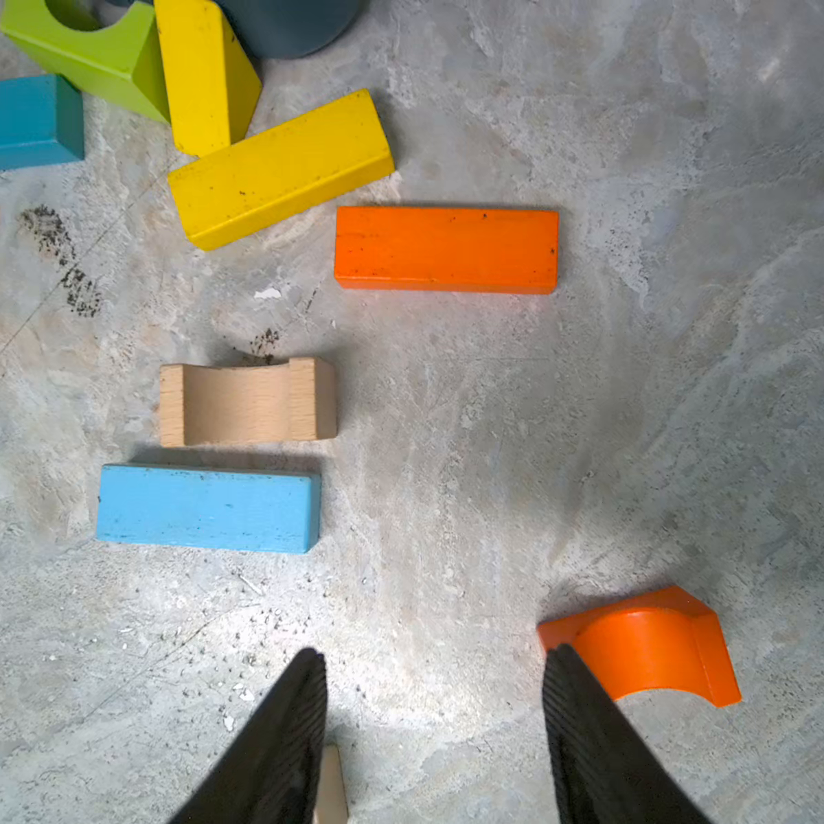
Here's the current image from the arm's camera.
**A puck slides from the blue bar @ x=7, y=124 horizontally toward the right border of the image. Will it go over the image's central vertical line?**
yes

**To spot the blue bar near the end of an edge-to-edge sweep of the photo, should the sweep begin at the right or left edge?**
right

